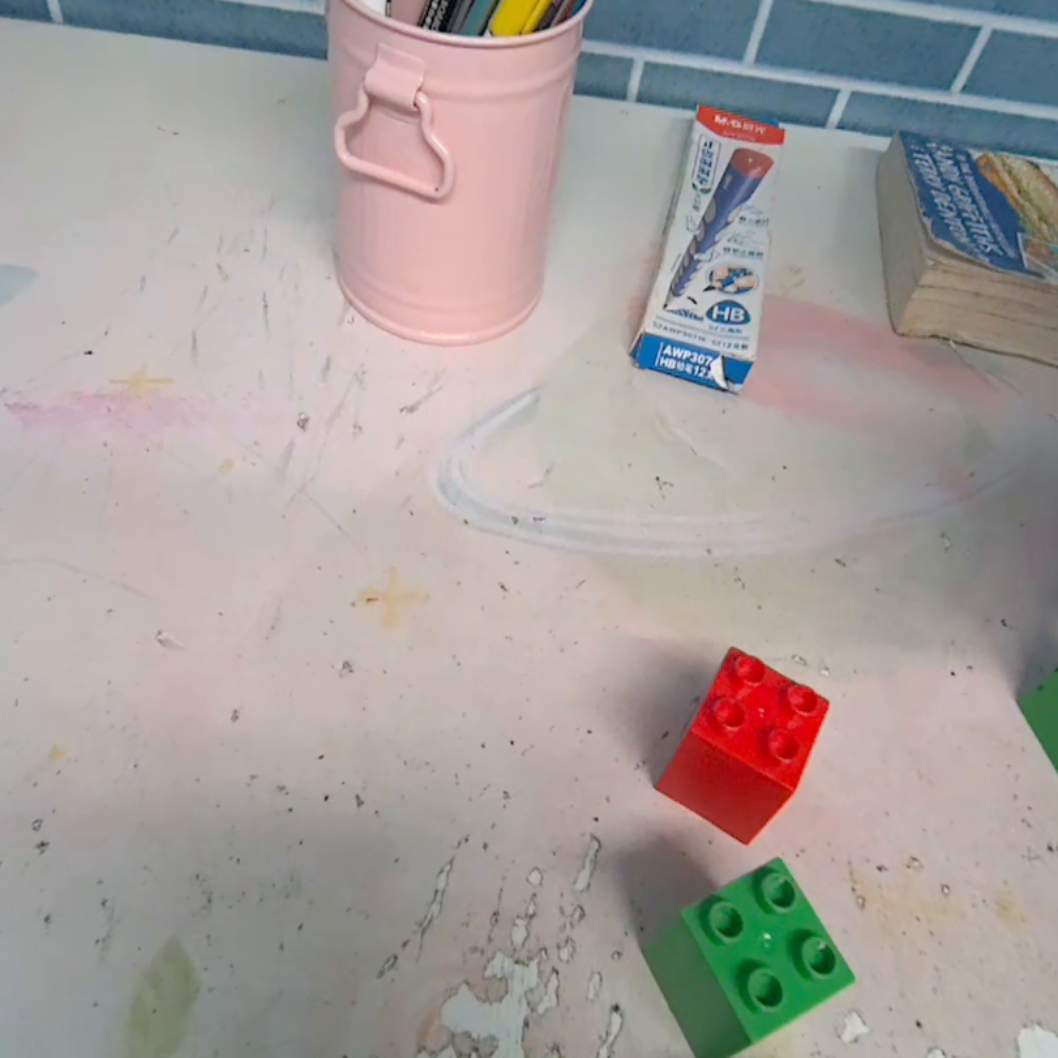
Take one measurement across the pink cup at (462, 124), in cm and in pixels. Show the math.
Real size: about 8.5 cm
Edges: (335, 131), (565, 119)
Size in the image = sqrt((565 - 335)^2 + (131 - 119)^2) = 230 px
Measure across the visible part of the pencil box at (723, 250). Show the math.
Real size: about 4.8 cm
Edges: (664, 235), (766, 262)
Size in the image = sqrt((766 - 664)^2 + (262 - 235)^2) = 106 px
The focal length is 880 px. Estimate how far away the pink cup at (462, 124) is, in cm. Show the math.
Distance = focal length * real size / size in the image = 880 * 8.5 / 230 = 32.5 cm
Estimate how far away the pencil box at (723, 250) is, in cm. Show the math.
Distance = focal length * real size / size in the image = 880 * 4.8 / 106 = 39.8 cm
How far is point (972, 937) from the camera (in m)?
0.261
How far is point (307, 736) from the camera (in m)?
0.277
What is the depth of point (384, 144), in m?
0.319
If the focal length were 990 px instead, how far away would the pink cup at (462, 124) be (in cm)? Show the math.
Distance = focal length * real size / size in the image = 990 * 8.5 / 230 = 36.6 cm
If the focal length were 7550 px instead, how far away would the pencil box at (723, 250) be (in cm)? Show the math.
Distance = focal length * real size / size in the image = 7550 * 4.8 / 106 = 341.9 cm
